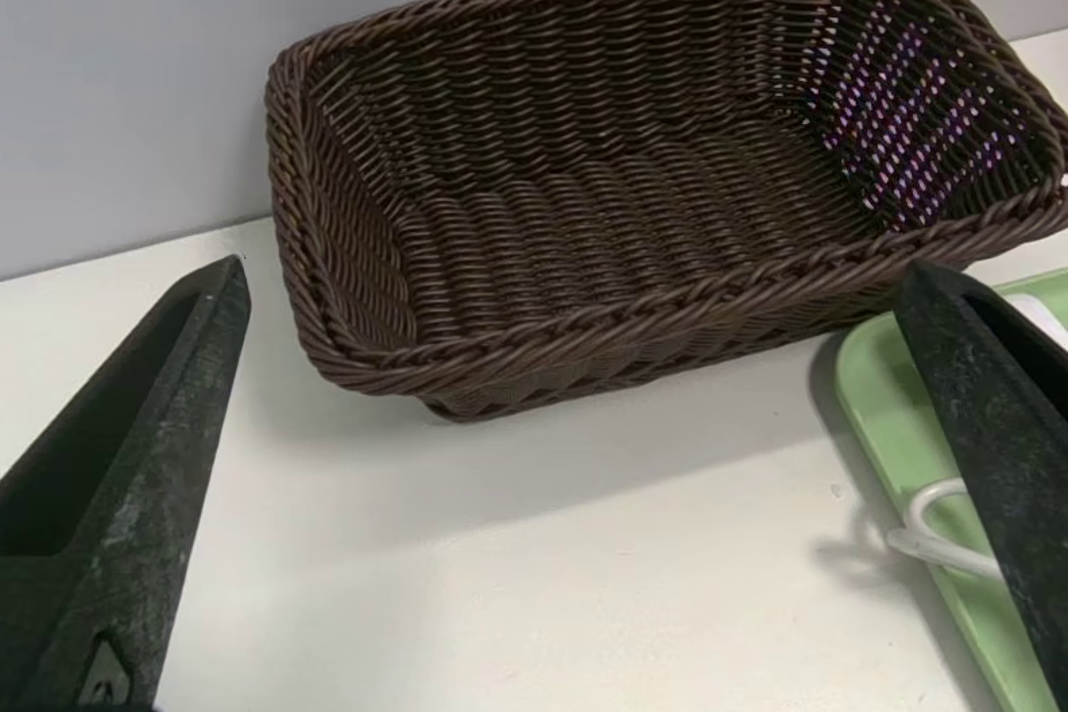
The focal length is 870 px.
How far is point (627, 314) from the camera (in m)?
0.29
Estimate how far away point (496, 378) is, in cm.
29.3
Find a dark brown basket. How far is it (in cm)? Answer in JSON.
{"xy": [626, 162], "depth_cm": 45.9}
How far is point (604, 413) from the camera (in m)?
0.38
